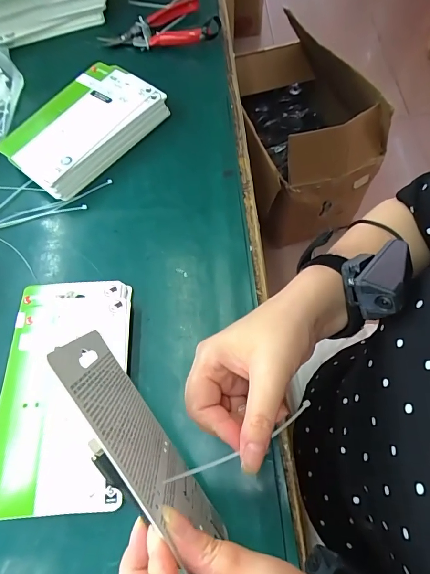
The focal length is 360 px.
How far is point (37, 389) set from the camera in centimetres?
32.6

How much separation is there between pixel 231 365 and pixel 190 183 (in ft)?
0.850

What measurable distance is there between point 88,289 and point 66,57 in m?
0.392

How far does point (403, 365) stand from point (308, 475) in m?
0.219

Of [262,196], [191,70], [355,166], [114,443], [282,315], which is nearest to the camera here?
[114,443]

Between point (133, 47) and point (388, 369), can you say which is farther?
point (133, 47)

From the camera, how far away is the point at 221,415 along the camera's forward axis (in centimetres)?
23.4

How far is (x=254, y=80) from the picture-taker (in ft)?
3.926

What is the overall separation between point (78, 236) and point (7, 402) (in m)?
0.183

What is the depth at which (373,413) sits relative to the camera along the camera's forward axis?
0.265 m

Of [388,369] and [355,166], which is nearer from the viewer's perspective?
[388,369]

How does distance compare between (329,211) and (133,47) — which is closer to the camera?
(133,47)

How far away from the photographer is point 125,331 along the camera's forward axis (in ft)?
1.145

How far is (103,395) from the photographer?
0.679ft

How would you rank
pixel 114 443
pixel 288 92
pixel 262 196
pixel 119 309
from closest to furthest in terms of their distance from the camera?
pixel 114 443 → pixel 119 309 → pixel 262 196 → pixel 288 92

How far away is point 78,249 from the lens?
40.4 cm

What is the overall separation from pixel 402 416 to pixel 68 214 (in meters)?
0.381

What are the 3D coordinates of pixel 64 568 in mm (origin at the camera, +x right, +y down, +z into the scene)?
(-115, 215, 278)

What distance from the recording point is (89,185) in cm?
43.2

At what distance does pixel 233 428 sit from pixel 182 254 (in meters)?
0.206

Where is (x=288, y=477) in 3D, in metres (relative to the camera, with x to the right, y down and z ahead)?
(0.060, 0.156, 0.298)

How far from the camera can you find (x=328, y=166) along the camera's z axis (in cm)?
96.4

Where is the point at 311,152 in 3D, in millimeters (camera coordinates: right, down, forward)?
(242, -337, 916)
